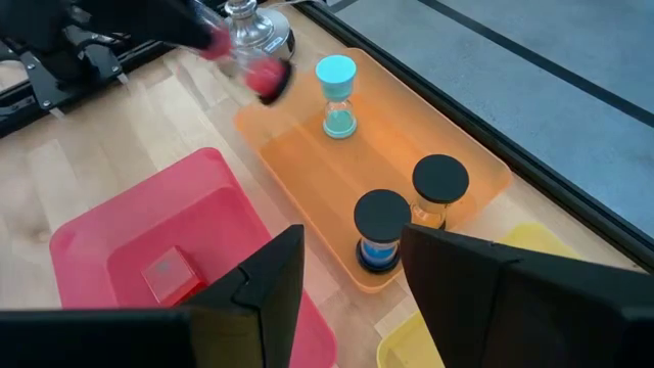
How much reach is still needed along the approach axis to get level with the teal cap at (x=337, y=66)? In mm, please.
291 millimetres
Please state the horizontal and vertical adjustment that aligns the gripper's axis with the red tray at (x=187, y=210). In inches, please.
7.1 inches to the left, then 4.5 inches down
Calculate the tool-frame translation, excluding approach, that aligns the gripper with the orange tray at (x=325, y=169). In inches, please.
0.5 inches to the left, then 2.8 inches down
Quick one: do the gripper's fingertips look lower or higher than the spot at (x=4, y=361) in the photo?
higher
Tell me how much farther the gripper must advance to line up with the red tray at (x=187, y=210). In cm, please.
27.0 centimetres
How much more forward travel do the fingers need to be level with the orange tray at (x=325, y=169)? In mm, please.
300 millimetres
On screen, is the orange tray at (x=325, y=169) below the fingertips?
no
